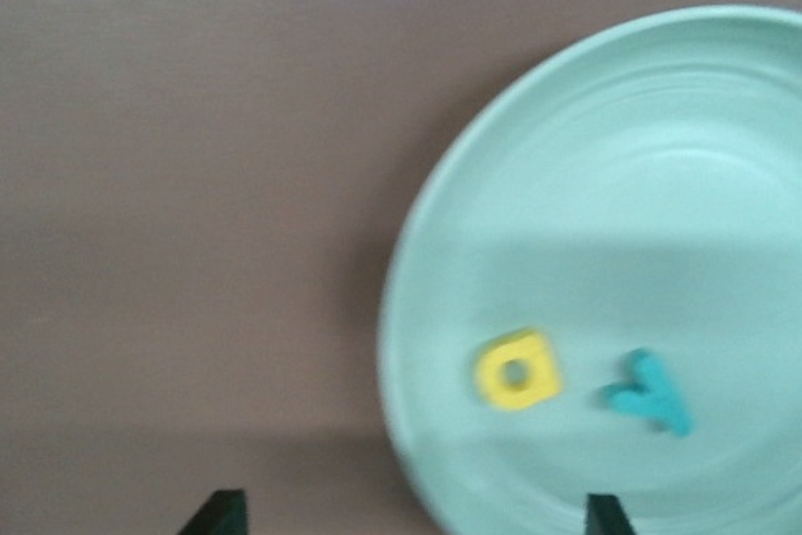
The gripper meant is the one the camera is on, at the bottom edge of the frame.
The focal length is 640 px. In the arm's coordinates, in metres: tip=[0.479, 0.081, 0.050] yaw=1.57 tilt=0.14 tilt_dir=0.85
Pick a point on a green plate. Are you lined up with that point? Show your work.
Green plate: pixel (728, 190)
Going straight down, the gripper lands at: (416, 453)
Offset right in the image ≈ 0.105 m
Offset up in the image ≈ 0.078 m
Image right, in the arm's axes = (cos(yaw), sin(yaw)) = (cos(1.57), sin(1.57)) = (0.001, 1.000)
Image up, in the arm's axes = (-sin(yaw), cos(yaw)) = (-1.000, 0.001)
Move = offset right · image right + offset up · image up = 0.105 · (0.001, 1.000) + 0.078 · (-1.000, 0.001) = (-0.078, 0.105) m
New position = tip + move = (0.479, 0.081) + (-0.078, 0.105) = (0.401, 0.186) m
Distance to move = √((-0.078)² + 0.105²) = 0.131 m
Lined up (within 0.02 m)? 0.131 ≥ 0.02, so no
